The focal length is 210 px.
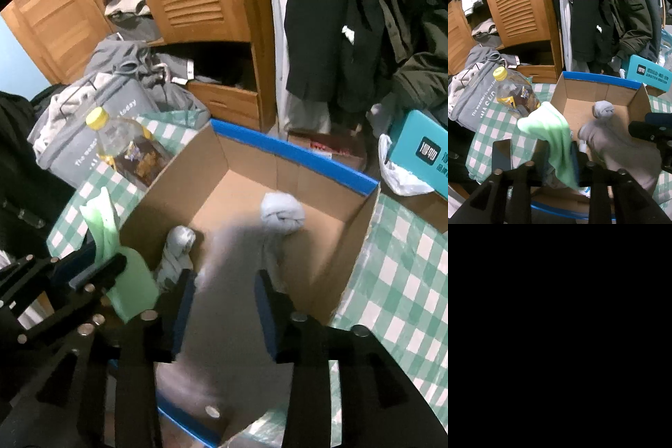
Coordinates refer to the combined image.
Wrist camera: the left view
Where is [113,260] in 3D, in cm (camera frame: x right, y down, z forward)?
(-8.3, 2.8, 14.3)

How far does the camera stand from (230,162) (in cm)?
33.2

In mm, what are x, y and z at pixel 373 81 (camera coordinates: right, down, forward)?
(337, -319, 307)

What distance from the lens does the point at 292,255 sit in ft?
0.91

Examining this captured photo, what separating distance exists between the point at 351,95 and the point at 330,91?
0.168 ft

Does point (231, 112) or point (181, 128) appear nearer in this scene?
point (181, 128)

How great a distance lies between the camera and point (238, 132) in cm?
25.0

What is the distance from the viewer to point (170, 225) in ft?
0.98

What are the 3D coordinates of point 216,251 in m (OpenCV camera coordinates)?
(-0.011, 0.040, 0.307)

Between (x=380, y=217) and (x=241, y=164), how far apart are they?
0.23 m

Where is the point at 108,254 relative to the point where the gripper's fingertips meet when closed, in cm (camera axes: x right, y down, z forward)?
(-9.3, -1.1, 2.2)

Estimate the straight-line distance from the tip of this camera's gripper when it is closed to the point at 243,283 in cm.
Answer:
15.9

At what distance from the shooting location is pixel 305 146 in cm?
66.3

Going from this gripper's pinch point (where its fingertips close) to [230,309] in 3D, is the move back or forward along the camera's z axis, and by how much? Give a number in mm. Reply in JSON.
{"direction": "forward", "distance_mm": 140}

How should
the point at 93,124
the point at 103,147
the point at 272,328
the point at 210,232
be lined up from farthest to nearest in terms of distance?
the point at 210,232, the point at 103,147, the point at 93,124, the point at 272,328

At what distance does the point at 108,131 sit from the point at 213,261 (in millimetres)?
236

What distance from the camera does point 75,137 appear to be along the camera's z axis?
39.4cm

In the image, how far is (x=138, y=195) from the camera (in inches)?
15.61

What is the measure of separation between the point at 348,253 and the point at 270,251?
0.341 feet

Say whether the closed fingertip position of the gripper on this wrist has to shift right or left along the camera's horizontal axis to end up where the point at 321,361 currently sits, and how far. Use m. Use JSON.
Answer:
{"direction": "right", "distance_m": 0.030}

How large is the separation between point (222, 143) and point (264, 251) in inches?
6.51

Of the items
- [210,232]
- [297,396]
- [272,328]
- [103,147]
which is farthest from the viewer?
[210,232]

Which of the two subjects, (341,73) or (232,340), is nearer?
(232,340)

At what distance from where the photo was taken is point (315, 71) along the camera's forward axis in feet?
1.14

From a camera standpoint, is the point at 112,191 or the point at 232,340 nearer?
the point at 232,340

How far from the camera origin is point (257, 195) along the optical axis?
1.070 feet

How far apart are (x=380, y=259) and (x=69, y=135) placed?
665 millimetres
